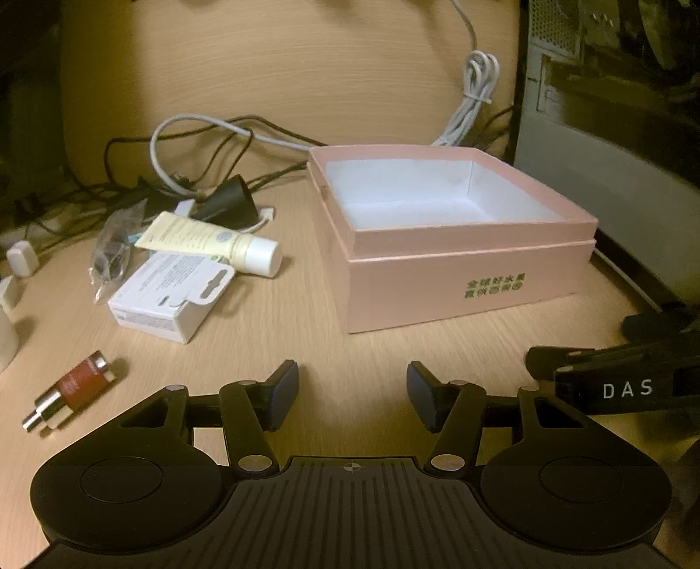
**Question:** Can you estimate how far the point at (450, 352) is from the point at (382, 36) (cm)?
**Answer:** 40.0

**Question:** Roughly how far is the point at (393, 401) from the point at (591, 319) in the actual scene (cm)?
**Answer:** 18.5

**Question:** does the camera sit more than 8.5 cm from the point at (393, 401)
Reply YES or NO.
**Answer:** YES

**Question:** depth of the point at (127, 144)
[cm]
**Answer:** 35.1

**Question:** what depth is the point at (134, 268) at
[cm]
**Answer:** 26.1

